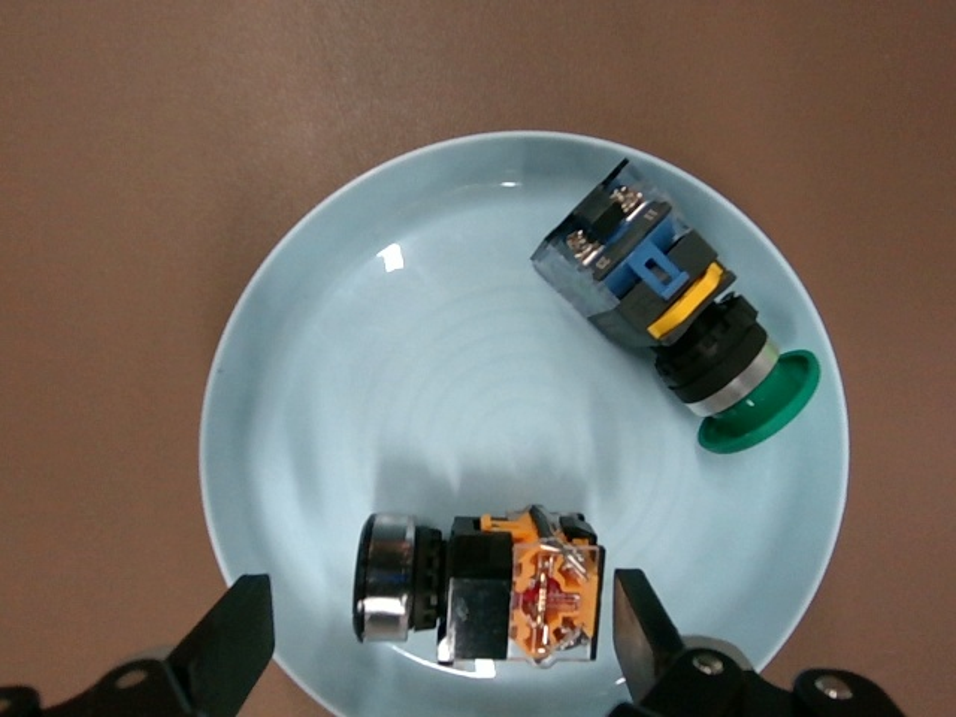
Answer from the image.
In the picture, if the orange switch seen at (487, 584) slid a little to the left, would the sideways gap between the orange switch seen at (487, 584) and the green switch seen at (671, 321) widen? -> Yes.
If you average the pixel positions of the green switch seen at (671, 321) and the orange switch seen at (487, 584), is the result to the left or right of the green switch seen at (671, 321)? -> Left.
To push the blue plate seen at (299, 372) aside, should the gripper travel along the left or right part of the frame? -> Left.
